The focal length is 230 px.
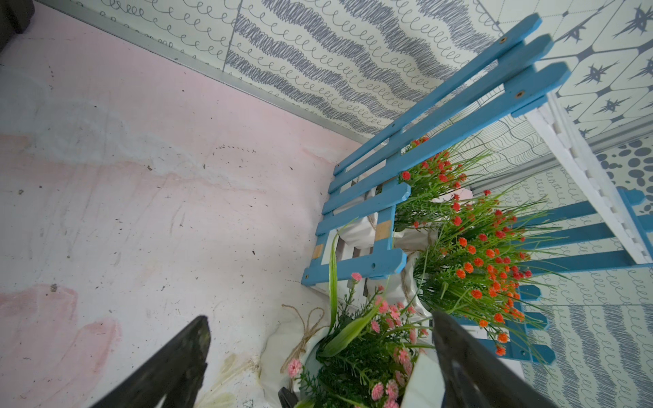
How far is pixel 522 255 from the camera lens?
30.6 cm

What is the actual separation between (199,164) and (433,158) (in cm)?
28.7

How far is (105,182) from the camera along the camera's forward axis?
235mm

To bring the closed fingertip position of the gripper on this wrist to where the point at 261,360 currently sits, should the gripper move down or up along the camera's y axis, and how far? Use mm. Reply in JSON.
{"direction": "down", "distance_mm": 122}

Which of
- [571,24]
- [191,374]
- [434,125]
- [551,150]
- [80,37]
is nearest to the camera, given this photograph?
[191,374]

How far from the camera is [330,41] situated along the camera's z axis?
339mm

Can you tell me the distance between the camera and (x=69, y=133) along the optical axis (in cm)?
23.2

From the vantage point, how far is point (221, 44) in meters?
0.34

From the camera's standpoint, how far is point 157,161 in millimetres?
268

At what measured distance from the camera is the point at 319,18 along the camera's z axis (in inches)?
12.27

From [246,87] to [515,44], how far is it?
36.0 cm

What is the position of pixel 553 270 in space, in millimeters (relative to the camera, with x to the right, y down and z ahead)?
(338, 98, 333)

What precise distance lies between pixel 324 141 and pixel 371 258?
26.7 cm

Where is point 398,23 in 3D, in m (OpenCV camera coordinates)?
(0.106, -0.228, 0.319)

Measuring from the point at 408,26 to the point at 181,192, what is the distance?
0.37 meters

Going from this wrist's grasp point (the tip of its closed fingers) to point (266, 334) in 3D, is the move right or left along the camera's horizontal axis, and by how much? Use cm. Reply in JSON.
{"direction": "left", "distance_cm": 6.6}

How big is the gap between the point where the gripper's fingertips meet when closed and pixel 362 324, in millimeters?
116

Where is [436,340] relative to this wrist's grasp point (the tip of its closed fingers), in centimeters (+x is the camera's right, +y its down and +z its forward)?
(4.8, 0.5, 0.0)

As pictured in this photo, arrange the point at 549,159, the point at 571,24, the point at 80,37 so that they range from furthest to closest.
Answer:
the point at 549,159, the point at 571,24, the point at 80,37

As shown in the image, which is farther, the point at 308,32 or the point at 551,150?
the point at 308,32

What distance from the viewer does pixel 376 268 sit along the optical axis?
210 mm

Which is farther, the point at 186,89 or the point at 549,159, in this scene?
the point at 549,159

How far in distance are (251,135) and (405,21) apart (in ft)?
0.87

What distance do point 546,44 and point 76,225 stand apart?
0.42 meters

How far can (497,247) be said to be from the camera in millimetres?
302

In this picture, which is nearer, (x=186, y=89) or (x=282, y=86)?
(x=186, y=89)

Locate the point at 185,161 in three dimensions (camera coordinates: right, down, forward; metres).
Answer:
(-0.170, -0.044, 0.285)
